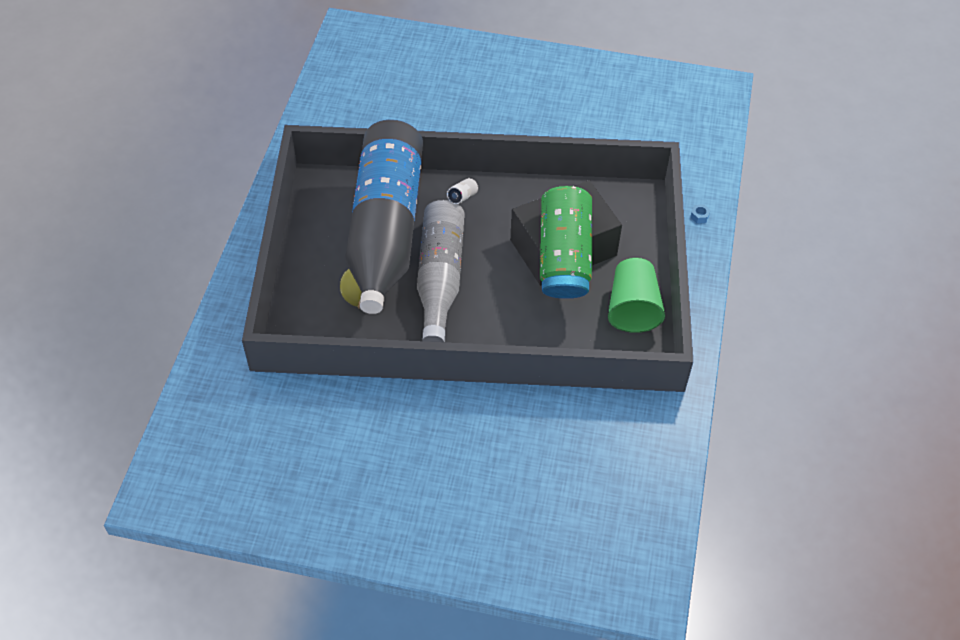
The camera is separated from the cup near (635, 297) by 5.4 ft.
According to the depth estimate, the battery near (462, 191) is 5.8 ft from the camera.
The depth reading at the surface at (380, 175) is 5.6 ft.
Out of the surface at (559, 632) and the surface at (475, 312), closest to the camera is the surface at (475, 312).
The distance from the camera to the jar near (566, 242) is 5.4 ft.
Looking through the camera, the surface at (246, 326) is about 5.3 ft away.
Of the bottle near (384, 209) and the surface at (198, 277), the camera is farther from the surface at (198, 277).
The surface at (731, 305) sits 8.3 ft from the camera.
